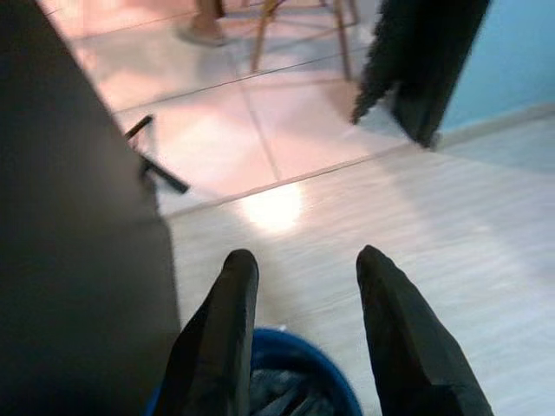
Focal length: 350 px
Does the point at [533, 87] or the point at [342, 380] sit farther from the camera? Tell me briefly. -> The point at [533, 87] is farther.
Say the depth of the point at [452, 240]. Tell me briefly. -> About 0.838 m.
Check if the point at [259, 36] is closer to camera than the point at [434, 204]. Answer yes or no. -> no
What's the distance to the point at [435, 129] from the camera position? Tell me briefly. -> The camera is 0.926 m from the point at [435, 129].
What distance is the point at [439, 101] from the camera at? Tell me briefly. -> Looks like 0.861 m.
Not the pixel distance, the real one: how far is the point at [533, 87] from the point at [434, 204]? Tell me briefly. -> Close to 0.401 m.
